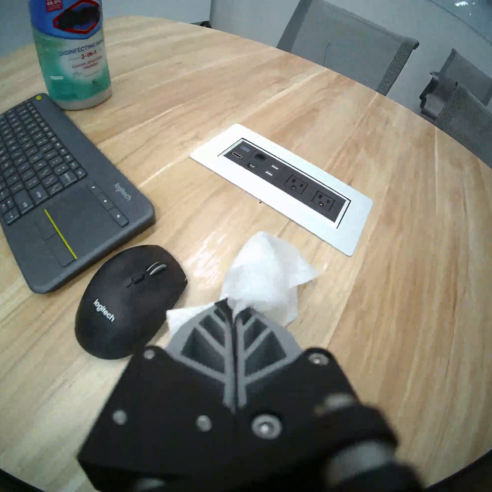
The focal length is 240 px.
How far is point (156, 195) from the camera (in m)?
0.281
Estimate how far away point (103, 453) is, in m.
0.041
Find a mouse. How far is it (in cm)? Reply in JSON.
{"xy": [129, 302], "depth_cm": 17.5}
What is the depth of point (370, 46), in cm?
65.2
